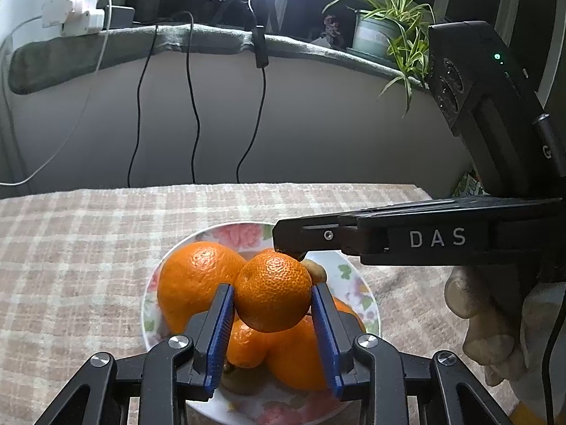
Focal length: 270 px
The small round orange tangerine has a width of 3.5 cm.
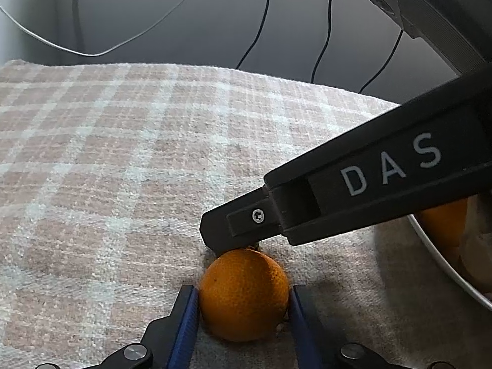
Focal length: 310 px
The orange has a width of 3.5 cm.
